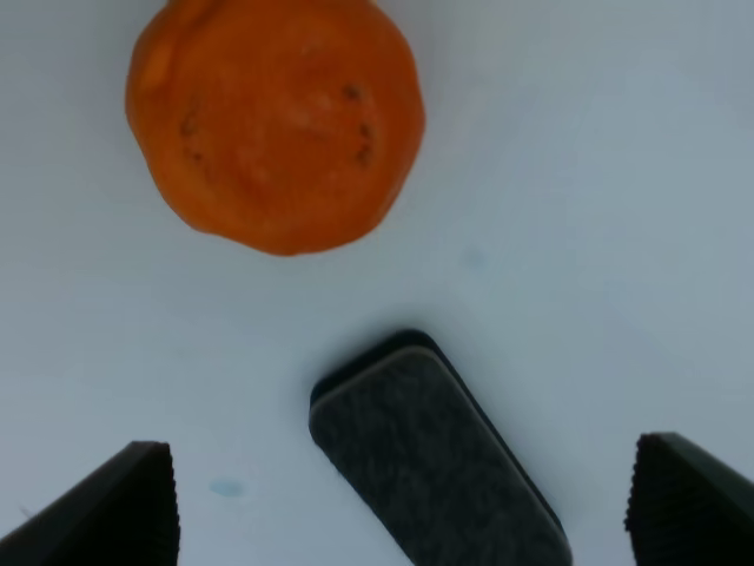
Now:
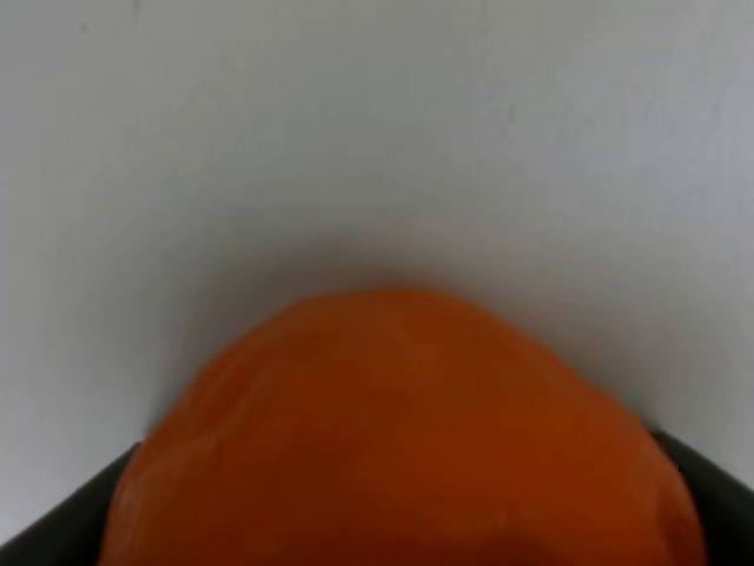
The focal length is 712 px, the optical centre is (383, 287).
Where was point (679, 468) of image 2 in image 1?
on the gripper
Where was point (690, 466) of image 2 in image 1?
on the gripper
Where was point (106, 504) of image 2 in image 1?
on the gripper
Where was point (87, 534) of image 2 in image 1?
on the gripper
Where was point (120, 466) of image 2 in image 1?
on the gripper
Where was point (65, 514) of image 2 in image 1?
on the gripper
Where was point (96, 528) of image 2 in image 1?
on the gripper
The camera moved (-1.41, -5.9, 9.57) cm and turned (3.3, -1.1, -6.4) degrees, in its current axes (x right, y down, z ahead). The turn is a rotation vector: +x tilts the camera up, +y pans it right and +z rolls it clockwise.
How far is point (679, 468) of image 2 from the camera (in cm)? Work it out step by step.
Same point in image 1: it moves with the camera, so can't triangulate
Estimated depth ~ 10.4 cm
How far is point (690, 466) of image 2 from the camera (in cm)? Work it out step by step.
Same point in image 1: it moves with the camera, so can't triangulate
Estimated depth ~ 10.4 cm
